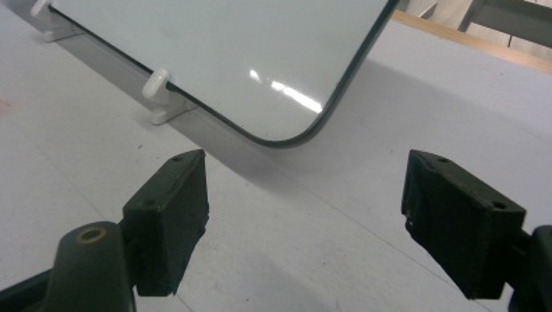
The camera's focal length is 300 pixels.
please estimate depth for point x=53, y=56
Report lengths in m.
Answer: About 0.270 metres.
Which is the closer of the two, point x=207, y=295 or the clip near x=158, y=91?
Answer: Point x=207, y=295 is the nearer one.
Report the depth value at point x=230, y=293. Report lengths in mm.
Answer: 147 millimetres or so.
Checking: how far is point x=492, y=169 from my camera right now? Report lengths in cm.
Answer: Roughly 21.7 centimetres from the viewpoint.
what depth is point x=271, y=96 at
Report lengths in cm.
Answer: Close to 17.7 centimetres.
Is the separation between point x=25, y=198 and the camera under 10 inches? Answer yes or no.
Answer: yes
